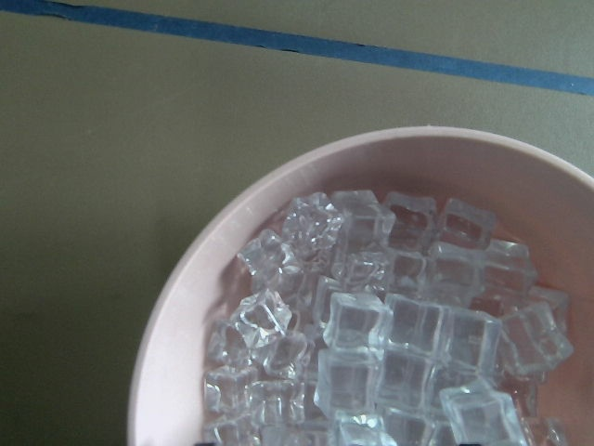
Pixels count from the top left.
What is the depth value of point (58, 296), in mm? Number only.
238

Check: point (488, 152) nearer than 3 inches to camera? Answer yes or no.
No

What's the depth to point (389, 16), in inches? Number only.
9.7

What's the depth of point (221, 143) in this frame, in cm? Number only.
24.2

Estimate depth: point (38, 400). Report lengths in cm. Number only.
23.6

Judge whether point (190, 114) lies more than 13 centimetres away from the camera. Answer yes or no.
Yes

